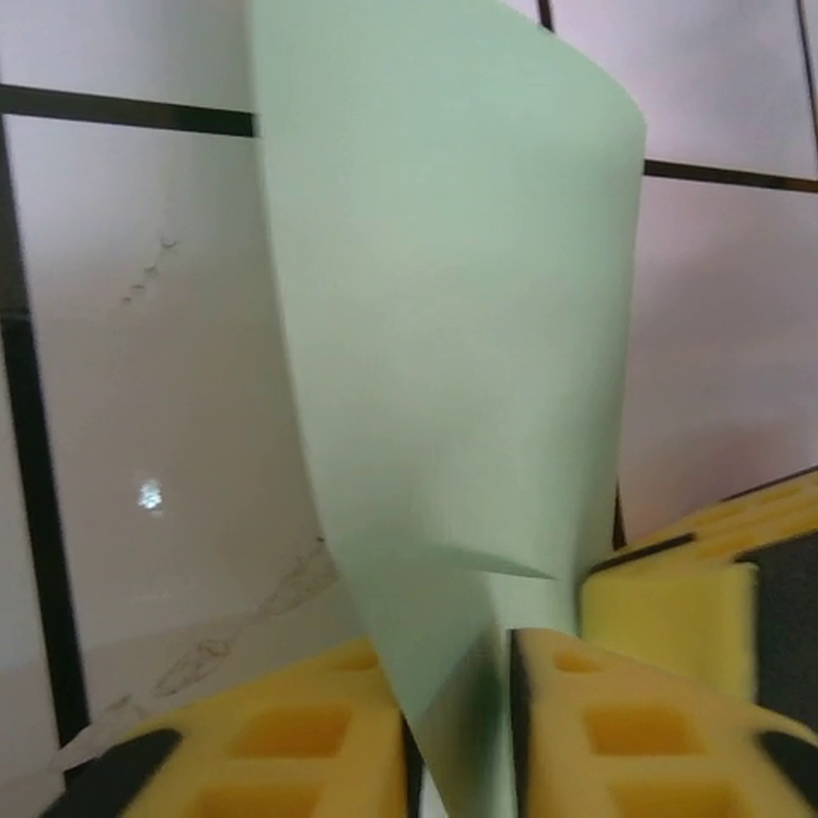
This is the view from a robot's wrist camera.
| lateral gap from the gripper to the light green paper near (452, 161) | Left: 0.3 cm |
| gripper advance to level with the light green paper | 6.0 cm |
